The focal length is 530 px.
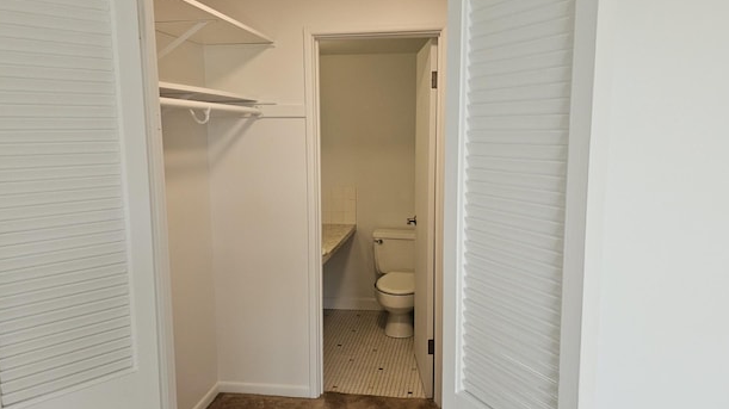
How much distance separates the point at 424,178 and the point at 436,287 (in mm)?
645

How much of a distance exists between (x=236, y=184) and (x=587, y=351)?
2377mm

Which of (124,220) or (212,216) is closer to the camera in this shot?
(124,220)

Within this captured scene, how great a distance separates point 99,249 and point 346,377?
239 centimetres

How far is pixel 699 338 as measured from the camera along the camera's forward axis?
1.08 metres

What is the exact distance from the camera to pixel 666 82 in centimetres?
105

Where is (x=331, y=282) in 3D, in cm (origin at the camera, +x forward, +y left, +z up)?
(480, 30, -70)

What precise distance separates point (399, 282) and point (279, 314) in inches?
49.8

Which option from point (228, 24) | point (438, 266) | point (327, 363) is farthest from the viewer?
point (327, 363)

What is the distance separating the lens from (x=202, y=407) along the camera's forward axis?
298cm

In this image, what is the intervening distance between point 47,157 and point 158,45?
1376 mm

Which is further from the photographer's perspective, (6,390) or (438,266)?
(438,266)

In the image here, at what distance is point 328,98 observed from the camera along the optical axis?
456 centimetres

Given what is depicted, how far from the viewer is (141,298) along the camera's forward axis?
1438mm

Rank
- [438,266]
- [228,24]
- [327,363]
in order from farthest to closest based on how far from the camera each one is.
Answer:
[327,363] > [438,266] > [228,24]

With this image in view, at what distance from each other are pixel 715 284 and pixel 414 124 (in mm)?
3535

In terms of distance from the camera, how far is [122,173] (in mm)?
1374

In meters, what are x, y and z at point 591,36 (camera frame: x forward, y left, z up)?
(0.93, -0.40, 0.29)

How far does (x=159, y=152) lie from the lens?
1.68 meters

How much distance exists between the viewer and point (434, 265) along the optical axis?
3.03 m

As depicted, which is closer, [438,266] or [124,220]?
[124,220]

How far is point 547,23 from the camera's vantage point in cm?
105

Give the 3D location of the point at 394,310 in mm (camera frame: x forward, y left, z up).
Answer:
(4023, -226, -807)
